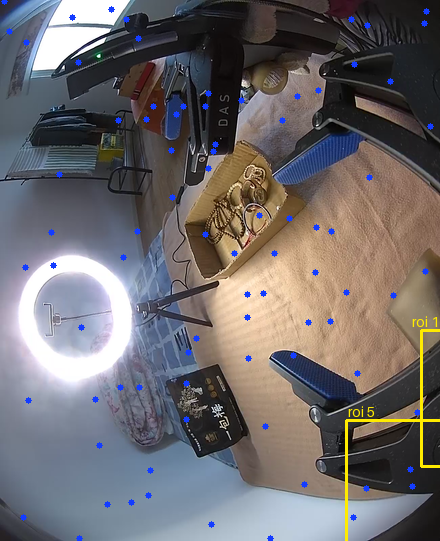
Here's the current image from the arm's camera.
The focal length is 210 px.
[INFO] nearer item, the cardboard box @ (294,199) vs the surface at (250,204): the cardboard box @ (294,199)
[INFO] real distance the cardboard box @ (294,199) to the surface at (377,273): 16.5 centimetres
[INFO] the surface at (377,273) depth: 22.4 centimetres
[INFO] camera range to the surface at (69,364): 31.3 centimetres
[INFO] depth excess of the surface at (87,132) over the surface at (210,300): 99.0 centimetres
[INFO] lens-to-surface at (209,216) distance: 50.6 centimetres
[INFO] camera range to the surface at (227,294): 48.9 centimetres
